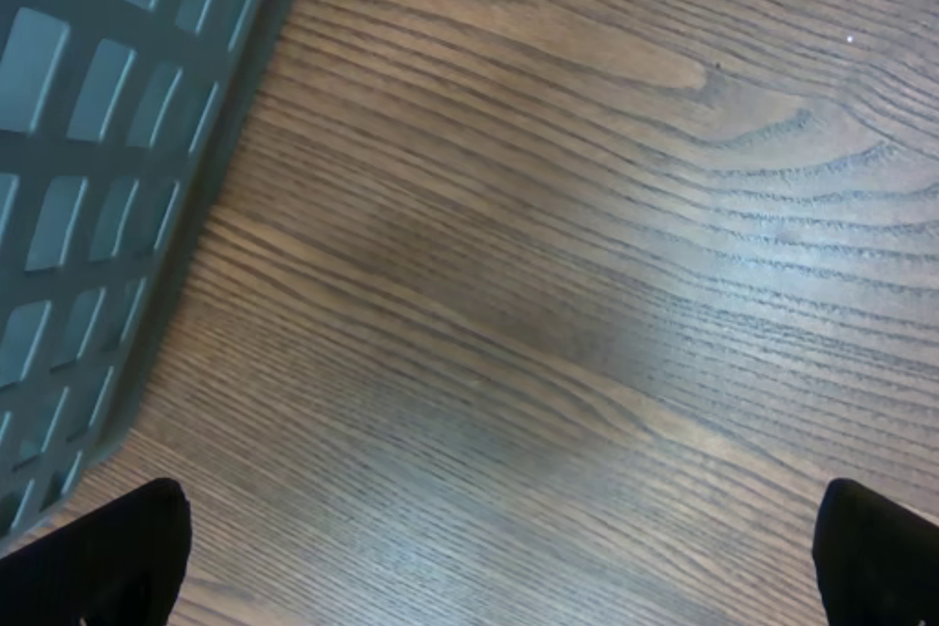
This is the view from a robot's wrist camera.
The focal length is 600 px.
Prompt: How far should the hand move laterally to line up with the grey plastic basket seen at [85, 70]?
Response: 3.9 inches left

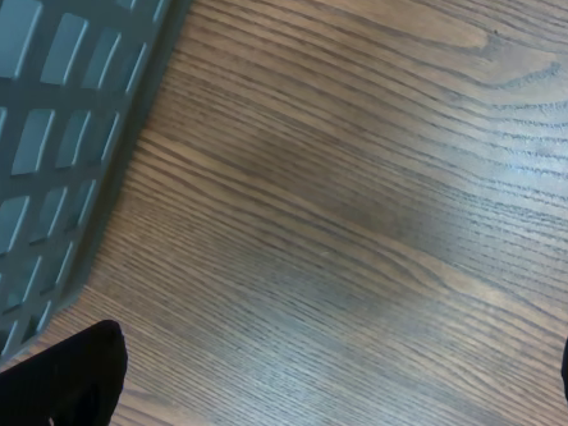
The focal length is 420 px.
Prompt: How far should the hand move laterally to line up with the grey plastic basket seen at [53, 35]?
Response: 3.9 inches left

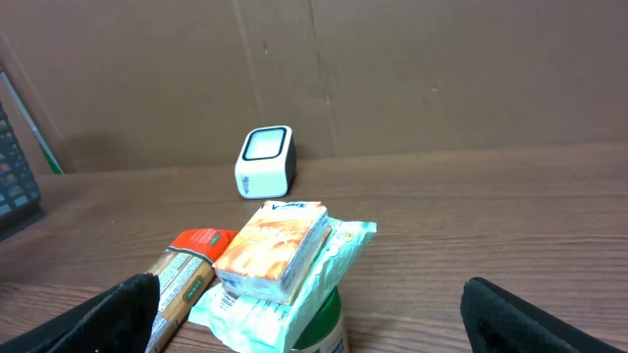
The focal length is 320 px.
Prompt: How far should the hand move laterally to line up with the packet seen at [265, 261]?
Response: 1.1 inches left

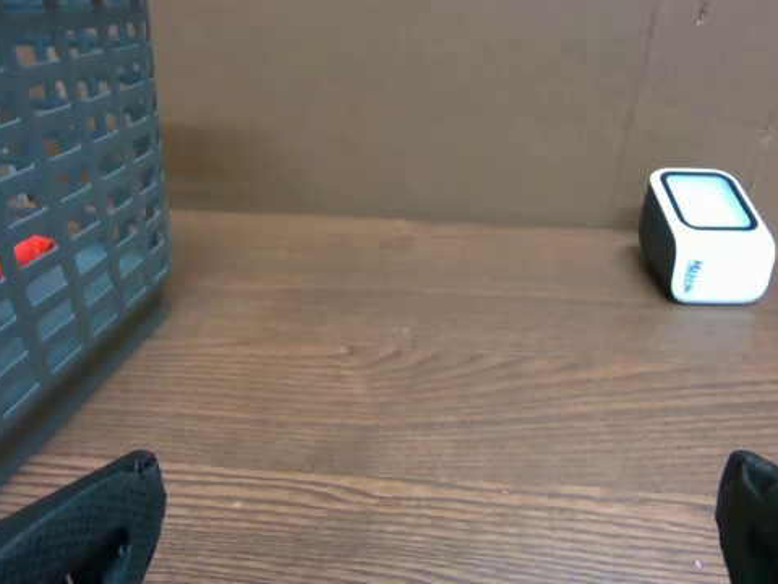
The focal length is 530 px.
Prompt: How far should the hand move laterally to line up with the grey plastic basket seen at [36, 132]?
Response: 7.8 inches left

